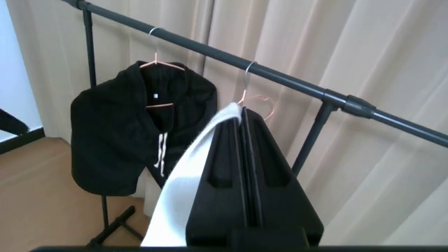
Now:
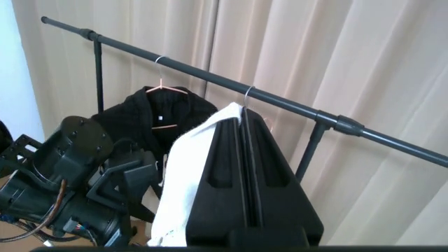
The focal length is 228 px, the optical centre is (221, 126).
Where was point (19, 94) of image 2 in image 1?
[13, 69]
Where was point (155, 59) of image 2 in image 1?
[148, 30]
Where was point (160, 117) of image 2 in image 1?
[155, 95]
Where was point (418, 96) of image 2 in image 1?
[437, 76]
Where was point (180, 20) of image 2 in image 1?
out of view
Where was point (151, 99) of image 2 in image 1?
[145, 75]
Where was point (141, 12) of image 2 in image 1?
out of view
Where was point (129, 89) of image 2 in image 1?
[125, 65]
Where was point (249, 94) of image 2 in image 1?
[250, 70]
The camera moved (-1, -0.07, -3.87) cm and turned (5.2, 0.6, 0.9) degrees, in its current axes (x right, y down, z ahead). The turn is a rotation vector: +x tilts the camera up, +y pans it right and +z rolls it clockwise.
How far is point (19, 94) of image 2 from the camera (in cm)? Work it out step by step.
Match in image 1: (13, 69)
Lens distortion: small
With the camera's turn undone = (13, 69) rotated by (-5.2, -0.6, -0.9) degrees = (12, 93)
Parallax in x = 12 - 19 = -7 px, too small to triangulate
Estimated depth ~ 138.4 cm
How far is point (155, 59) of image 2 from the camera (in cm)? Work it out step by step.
Match in image 1: (148, 30)
Lens distortion: small
With the camera's turn undone = (148, 30) rotated by (-5.2, -0.6, -0.9) degrees = (147, 54)
Parallax in x = 147 - 155 = -8 px, too small to triangulate
Estimated depth ~ 62.0 cm
